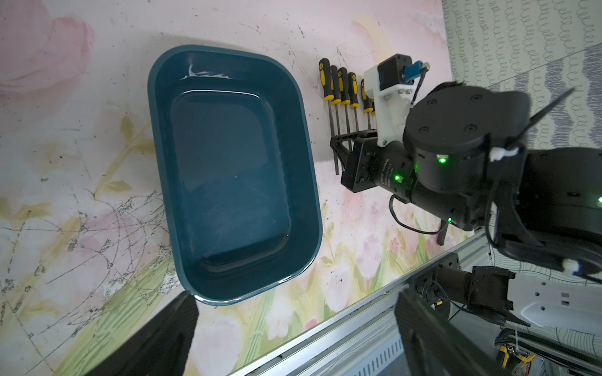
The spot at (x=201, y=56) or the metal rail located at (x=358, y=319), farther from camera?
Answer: The metal rail located at (x=358, y=319)
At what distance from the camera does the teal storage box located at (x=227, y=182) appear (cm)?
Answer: 27.8 centimetres
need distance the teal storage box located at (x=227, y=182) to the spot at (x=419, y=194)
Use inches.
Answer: 8.9 inches
